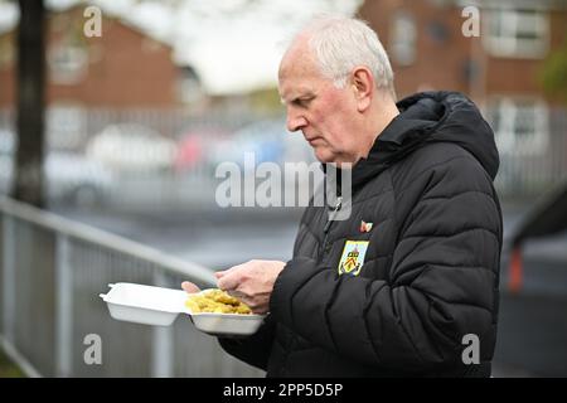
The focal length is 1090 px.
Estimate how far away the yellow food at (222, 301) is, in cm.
253.1
